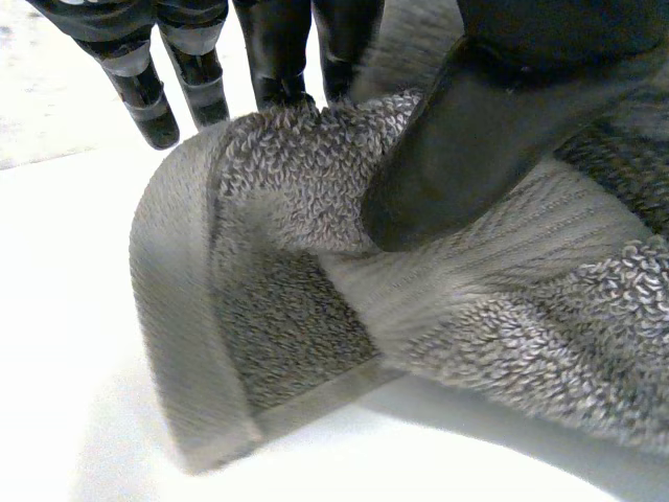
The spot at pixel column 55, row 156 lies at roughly 54.3 cm from the camera.
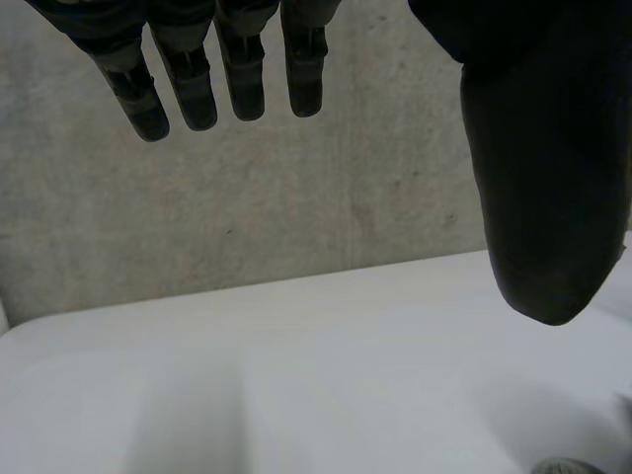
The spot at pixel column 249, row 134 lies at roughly 62.5 cm from the camera.
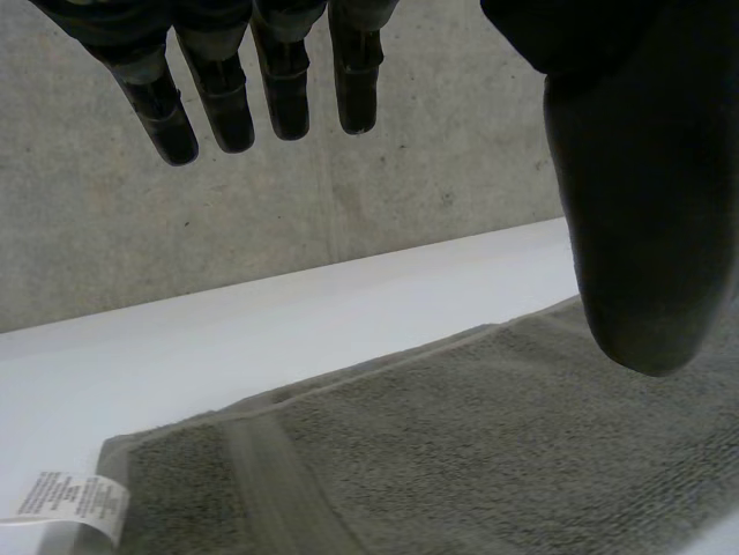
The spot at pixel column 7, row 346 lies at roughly 52.3 cm from the camera.
